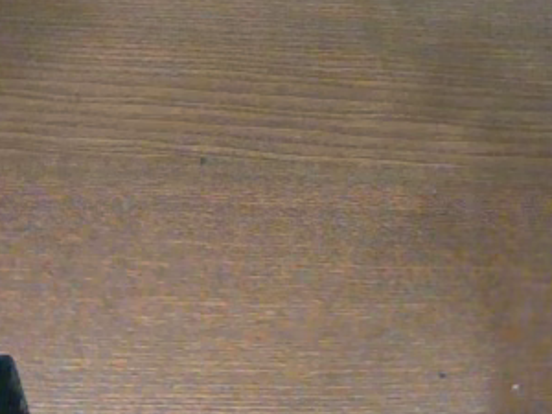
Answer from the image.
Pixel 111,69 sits 32.7 centimeters from the camera.
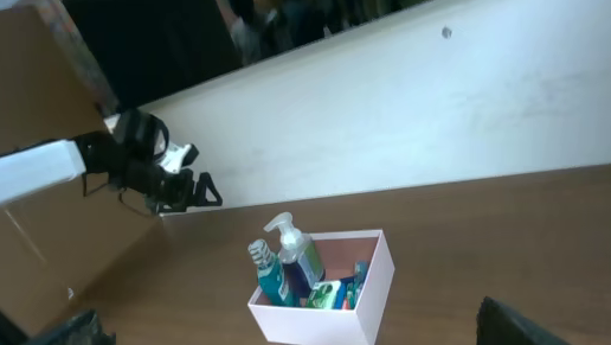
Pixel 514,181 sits 85.0 centimeters from the camera.
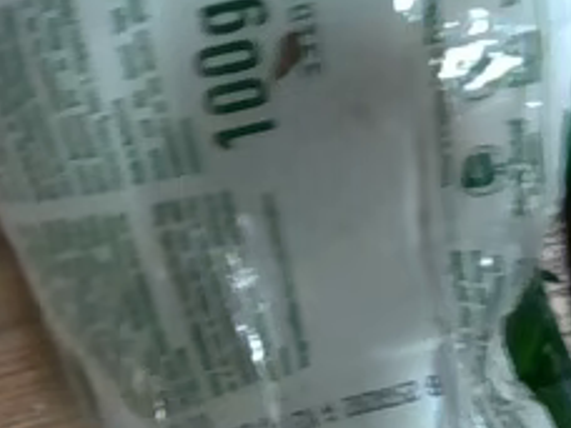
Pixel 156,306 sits 7.0 centimeters from the camera.
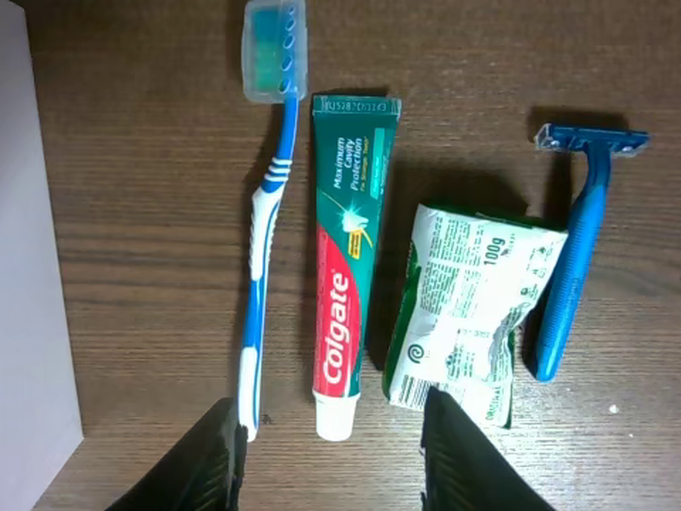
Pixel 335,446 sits 22.5 centimeters from the camera.
